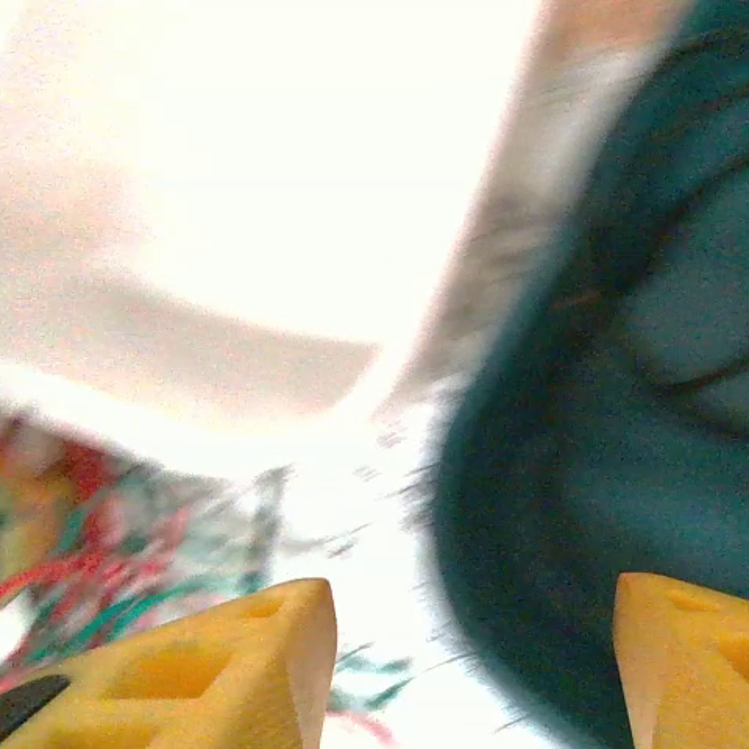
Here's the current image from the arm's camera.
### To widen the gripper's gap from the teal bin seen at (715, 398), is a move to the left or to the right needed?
Left.

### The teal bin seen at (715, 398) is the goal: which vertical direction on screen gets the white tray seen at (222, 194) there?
Down.

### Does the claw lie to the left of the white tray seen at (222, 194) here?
No.

